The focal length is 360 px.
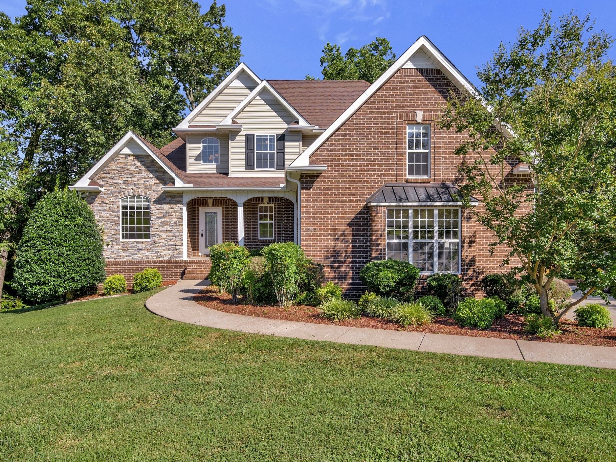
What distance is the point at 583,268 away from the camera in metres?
7.34

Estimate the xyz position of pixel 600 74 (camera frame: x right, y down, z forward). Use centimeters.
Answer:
(572, -307, 726)

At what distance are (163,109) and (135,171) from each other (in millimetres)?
12295

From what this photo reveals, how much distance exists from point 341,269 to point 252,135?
9.74 m

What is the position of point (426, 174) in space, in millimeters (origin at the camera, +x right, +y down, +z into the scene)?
(3740, -1778, 11606)

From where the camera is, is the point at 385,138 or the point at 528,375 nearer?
the point at 528,375

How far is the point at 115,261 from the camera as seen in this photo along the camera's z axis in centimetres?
1584

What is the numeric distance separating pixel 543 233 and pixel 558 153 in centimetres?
161

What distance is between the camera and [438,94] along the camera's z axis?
1144 centimetres

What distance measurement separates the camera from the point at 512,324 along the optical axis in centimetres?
866

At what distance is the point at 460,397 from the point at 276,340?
3439 millimetres

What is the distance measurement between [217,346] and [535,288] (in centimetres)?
814

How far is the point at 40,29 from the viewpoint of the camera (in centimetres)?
2023

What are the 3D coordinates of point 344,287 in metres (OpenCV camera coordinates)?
(1.11, 1.73, 11.26)

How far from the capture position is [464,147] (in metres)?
8.97

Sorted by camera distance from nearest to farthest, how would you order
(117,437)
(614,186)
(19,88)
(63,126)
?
(117,437)
(614,186)
(19,88)
(63,126)

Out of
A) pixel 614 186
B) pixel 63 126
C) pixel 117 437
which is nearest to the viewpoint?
pixel 117 437

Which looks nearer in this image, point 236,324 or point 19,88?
point 236,324

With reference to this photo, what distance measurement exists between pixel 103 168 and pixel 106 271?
15.0 feet

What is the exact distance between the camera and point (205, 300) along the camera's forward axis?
1099 centimetres

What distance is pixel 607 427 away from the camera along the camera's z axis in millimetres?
4016

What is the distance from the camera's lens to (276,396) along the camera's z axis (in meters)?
4.66

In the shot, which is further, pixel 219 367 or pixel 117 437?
pixel 219 367
